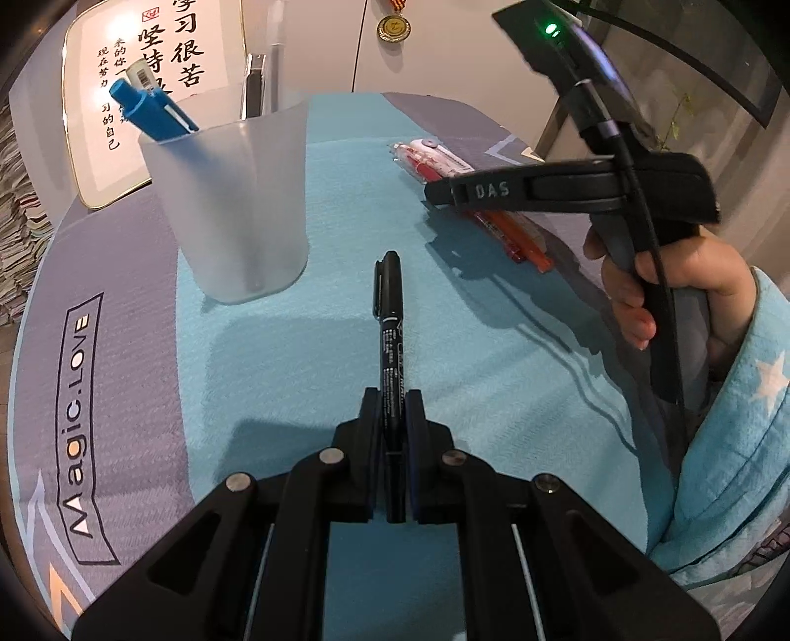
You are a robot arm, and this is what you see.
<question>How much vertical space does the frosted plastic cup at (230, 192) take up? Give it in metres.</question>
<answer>0.091 m.</answer>
